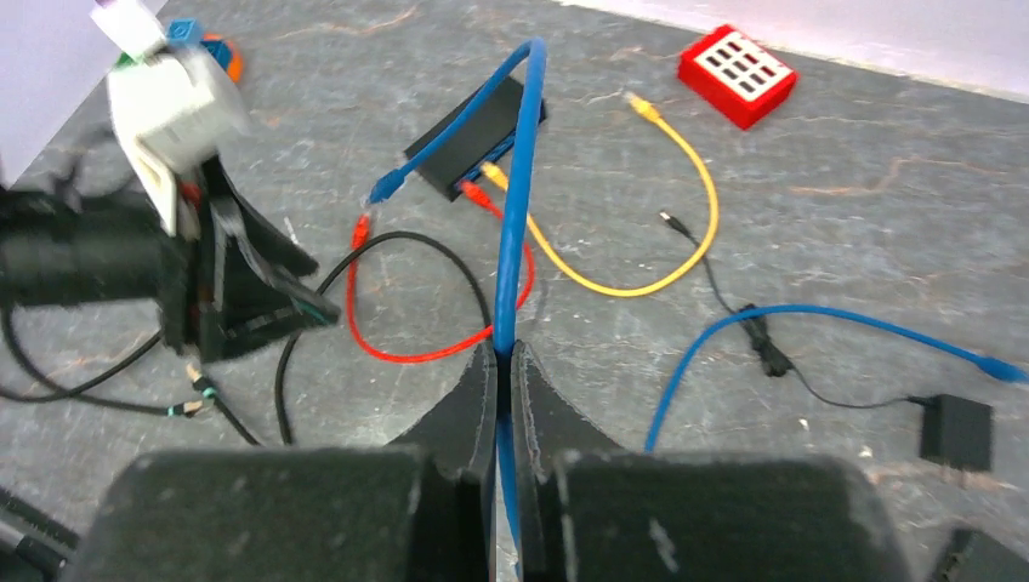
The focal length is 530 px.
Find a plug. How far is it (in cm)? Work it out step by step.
Pixel: (955, 448)
Opposite edges: (954, 395), (954, 467)
Size in pixels = 467 - 395 = 72 px
True size ~ 5.2 cm
Distance from the camera = focal length * true size / size in pixels = 530 * 5.2 / 72 = 38.3 cm
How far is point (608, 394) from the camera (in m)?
0.444
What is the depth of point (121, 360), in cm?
50.7
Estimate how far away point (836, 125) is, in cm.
51.5
